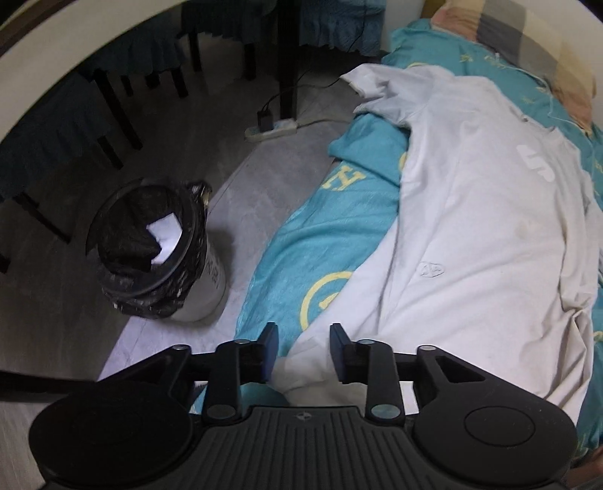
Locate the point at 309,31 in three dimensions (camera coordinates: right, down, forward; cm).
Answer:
(2.0, -83.9, 75.9)

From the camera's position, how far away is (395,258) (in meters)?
0.262

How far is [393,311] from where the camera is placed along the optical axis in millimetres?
245

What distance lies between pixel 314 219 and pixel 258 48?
1273mm

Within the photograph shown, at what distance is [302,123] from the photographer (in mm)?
922

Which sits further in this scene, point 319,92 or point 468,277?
point 319,92

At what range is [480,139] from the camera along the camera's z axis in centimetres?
35.2

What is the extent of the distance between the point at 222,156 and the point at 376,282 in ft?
2.567

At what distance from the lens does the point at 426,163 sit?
0.318 metres

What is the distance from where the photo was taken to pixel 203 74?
104.1 centimetres

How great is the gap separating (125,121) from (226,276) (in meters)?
0.685

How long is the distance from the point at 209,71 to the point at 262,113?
0.580 metres

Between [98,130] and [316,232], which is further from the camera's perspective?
[98,130]

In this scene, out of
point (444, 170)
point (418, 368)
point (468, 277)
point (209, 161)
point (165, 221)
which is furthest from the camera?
point (209, 161)

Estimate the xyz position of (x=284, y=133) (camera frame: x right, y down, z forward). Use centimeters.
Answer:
(-6.8, -44.5, 88.9)

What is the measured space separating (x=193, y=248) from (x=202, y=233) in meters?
0.037

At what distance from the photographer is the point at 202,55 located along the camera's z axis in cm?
108.8

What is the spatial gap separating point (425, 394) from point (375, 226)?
0.791 ft

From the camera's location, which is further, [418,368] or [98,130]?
[98,130]

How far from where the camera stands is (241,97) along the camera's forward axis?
97.7cm

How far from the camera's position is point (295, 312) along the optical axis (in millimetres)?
280

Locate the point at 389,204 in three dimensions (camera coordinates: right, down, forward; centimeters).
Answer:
(9.8, -6.9, 31.2)

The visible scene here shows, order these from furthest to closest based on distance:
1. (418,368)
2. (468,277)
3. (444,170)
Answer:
(444,170)
(468,277)
(418,368)
